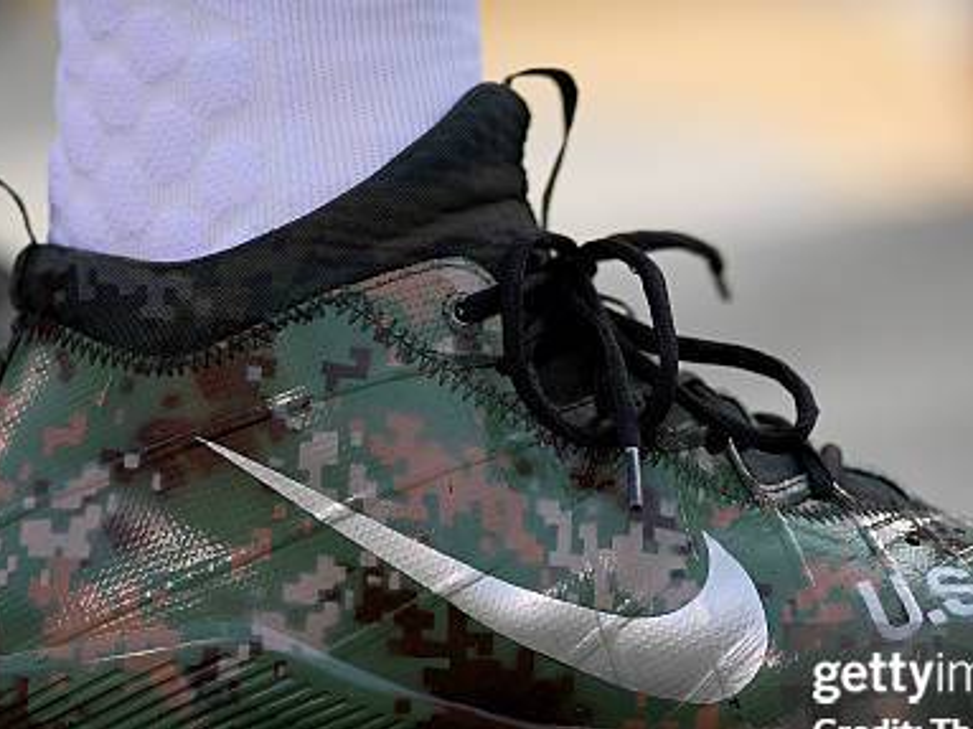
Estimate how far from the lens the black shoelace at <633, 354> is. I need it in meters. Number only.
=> 0.828
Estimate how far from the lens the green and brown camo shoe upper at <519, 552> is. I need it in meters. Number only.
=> 0.797
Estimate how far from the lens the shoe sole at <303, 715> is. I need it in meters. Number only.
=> 0.795
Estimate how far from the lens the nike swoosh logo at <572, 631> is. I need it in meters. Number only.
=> 0.796
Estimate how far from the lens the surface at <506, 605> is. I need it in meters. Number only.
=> 0.796
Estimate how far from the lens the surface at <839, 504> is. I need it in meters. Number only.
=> 0.829
